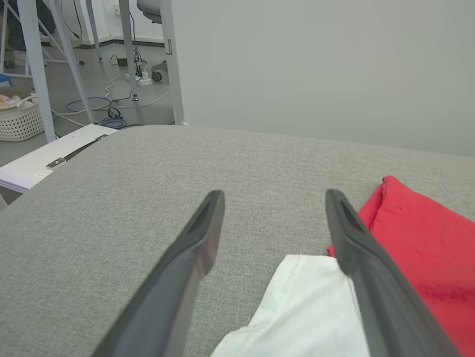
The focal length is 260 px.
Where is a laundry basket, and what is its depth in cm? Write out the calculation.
Position in the image: (7, 124)
Edge pixels: (1, 110), (10, 141)
Size in the image = √((10 - 1)² + (141 - 110)²) = 32 px
True size ≈ 13.1 cm
Distance = focal length × true size / size in the image = 260 × 13.1 / 32 = 106.4 cm
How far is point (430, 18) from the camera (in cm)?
51.5
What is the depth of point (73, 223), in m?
0.261
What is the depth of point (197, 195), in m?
0.298
